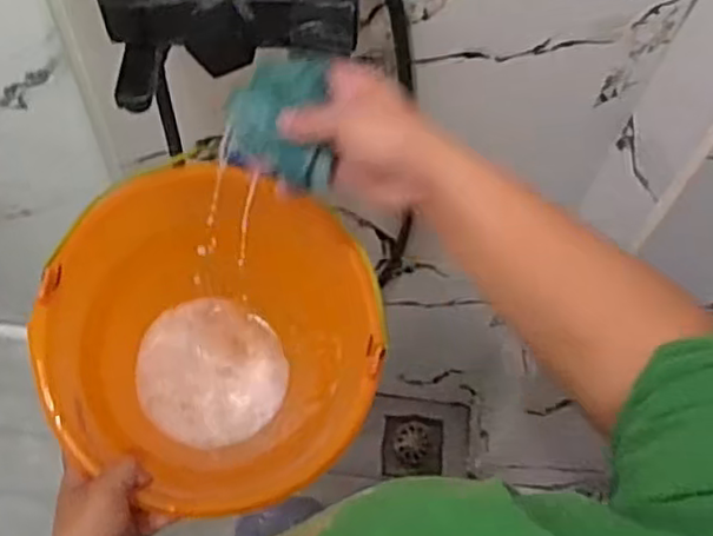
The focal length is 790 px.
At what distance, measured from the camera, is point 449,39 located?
2.346ft

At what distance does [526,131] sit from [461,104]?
7.0cm

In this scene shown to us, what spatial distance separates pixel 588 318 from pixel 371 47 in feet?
1.179

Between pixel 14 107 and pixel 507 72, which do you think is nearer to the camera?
pixel 507 72

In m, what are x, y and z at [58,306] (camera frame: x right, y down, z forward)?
(-0.219, 0.029, 0.561)

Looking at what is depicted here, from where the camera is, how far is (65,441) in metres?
0.539

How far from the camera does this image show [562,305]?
469 millimetres

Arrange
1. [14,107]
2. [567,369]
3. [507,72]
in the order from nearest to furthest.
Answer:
[567,369] → [507,72] → [14,107]

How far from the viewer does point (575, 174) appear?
0.828 metres

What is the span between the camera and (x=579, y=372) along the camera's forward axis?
0.476 m

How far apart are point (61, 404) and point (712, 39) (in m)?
0.579

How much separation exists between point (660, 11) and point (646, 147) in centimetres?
13.4

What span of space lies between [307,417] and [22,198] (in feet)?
2.184

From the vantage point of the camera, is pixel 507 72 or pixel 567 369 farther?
pixel 507 72

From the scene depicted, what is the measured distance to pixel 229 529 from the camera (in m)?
1.402

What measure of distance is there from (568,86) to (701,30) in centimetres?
12.2

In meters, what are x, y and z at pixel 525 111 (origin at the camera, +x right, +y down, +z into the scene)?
(0.159, -0.150, 0.766)

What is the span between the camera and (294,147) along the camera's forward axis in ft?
1.645

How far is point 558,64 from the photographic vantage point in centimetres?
72.9

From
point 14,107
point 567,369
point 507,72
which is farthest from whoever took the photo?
point 14,107

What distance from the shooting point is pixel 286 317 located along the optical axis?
2.379 ft

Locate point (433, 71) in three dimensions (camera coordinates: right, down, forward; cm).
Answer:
(7.0, -18.5, 74.3)
